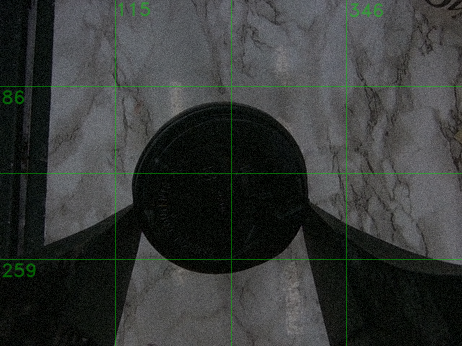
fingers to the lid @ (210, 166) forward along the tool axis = 0.7 centimetres
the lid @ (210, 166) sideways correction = left by 0.4 centimetres
